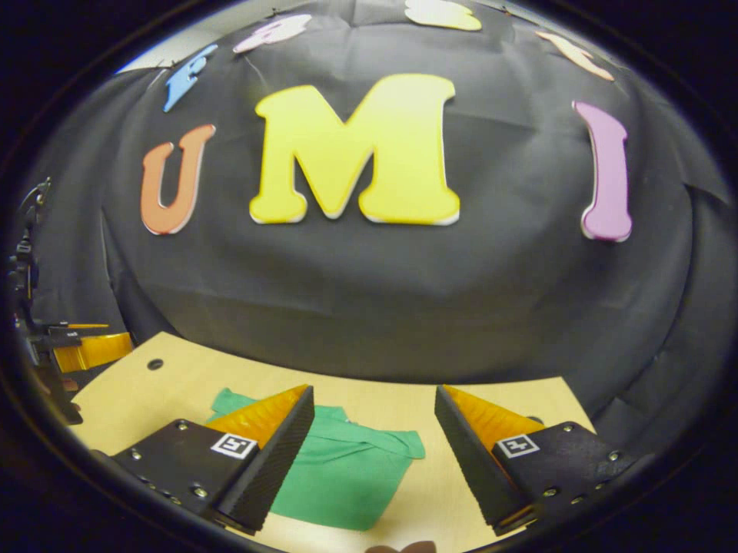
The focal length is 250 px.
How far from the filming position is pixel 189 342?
499mm

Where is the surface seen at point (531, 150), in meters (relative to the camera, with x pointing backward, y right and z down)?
(-0.267, 0.246, -0.223)

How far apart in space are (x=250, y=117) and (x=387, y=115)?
263mm

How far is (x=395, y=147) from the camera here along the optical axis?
312 millimetres

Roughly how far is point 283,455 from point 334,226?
0.338m

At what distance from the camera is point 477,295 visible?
1.155 ft

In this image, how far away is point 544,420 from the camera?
0.276 m

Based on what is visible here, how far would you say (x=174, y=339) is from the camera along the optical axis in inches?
19.50

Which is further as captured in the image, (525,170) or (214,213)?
(214,213)

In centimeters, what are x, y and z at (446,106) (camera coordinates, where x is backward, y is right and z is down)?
(-27.7, 11.6, -29.9)

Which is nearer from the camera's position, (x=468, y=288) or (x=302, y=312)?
(x=468, y=288)

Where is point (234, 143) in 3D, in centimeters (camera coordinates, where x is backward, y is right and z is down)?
(-35.1, -25.5, -29.0)

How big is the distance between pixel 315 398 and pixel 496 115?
62.4 centimetres

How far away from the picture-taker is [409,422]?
1.086ft

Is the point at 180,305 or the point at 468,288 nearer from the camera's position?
the point at 468,288

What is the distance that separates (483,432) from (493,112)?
1.438ft

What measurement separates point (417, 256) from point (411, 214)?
0.230 ft

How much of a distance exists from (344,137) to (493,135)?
22.8 cm

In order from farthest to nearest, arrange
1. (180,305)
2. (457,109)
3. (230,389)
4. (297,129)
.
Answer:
(180,305), (230,389), (297,129), (457,109)

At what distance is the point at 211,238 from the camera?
1.330 ft

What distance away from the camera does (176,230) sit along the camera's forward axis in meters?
0.407

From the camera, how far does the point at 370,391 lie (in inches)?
16.22

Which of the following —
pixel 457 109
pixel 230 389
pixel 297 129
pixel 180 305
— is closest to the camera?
pixel 457 109
